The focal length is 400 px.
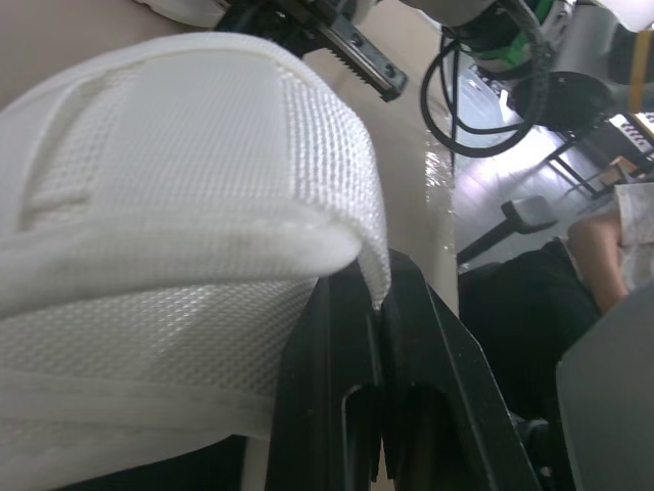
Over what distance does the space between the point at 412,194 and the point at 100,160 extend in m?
0.25

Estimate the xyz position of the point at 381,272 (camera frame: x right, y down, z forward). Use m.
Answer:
(0.009, 0.005, 0.069)

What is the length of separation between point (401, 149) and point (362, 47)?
159 mm

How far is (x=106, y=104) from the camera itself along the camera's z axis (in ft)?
0.24

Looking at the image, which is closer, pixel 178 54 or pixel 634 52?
pixel 178 54

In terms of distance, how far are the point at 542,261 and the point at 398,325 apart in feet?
2.94

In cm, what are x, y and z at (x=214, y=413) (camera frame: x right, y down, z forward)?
(-2.1, 3.1, 7.2)

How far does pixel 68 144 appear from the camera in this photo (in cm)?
6.7

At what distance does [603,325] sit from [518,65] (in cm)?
17.2

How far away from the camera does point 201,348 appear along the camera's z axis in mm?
74

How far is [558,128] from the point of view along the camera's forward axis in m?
0.29

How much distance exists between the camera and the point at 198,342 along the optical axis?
0.242 feet

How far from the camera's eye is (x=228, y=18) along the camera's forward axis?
156mm

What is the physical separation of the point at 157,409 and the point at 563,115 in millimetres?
312

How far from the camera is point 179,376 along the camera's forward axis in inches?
2.83

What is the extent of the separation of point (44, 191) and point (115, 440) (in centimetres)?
4.4

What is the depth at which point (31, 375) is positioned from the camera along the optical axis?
2.59 inches

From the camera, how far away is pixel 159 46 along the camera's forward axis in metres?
0.08

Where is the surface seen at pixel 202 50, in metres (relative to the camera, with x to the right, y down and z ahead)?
(-0.025, -0.038, 0.079)

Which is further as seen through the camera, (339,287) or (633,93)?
(633,93)

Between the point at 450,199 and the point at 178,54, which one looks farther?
the point at 450,199
